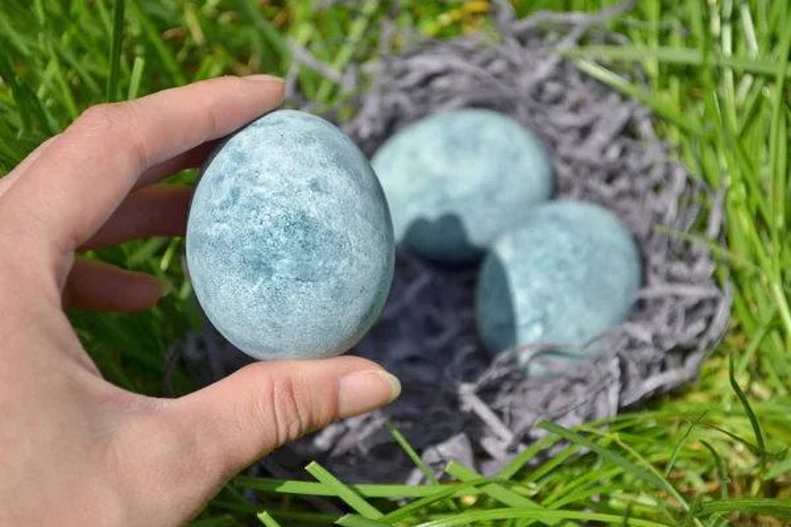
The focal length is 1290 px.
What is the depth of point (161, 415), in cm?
27.5
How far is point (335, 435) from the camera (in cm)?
35.6
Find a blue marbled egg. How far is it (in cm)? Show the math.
Position in the image: (289, 239)
Endpoints: (281, 112), (299, 357)
Span in the image = √((299 - 281)² + (357 - 112)²) = 246 px
Real span ≈ 5.6 cm
Distance = focal length · real span / span in the image = 1290 · 5.6 / 246 = 29.4 cm
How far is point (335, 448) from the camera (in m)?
0.353
